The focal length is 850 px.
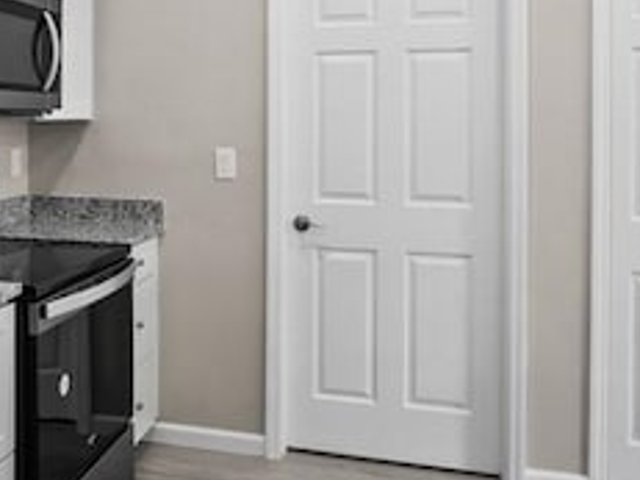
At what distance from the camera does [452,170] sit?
346 centimetres

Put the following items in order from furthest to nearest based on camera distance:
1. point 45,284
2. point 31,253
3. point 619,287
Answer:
point 619,287 > point 31,253 > point 45,284

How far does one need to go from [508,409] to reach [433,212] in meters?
0.77

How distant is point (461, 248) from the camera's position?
3497mm

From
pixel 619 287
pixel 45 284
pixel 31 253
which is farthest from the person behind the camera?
pixel 619 287

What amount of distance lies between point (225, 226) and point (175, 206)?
0.23m

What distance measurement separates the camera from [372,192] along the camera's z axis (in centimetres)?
351

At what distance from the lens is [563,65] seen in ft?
10.7

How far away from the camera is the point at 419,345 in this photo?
11.8 feet

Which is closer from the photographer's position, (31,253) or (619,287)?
(31,253)

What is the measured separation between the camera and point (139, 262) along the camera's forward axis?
130 inches

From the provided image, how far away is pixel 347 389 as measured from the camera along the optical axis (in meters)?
3.65

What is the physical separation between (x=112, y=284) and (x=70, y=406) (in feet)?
1.41

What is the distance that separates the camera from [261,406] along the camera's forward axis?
11.8 ft

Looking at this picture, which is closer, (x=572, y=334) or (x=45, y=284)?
(x=45, y=284)

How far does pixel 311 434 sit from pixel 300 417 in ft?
0.25

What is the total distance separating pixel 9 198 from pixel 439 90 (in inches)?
70.5

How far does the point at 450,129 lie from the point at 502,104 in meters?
0.21

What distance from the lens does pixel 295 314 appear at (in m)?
3.63

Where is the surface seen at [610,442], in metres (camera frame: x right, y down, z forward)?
(0.99, 0.69, 3.46)

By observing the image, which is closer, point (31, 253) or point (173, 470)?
point (31, 253)

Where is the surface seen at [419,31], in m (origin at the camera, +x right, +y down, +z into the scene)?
(0.38, -0.82, 3.40)

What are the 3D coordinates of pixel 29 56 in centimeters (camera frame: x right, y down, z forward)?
(-99, -62, 273)
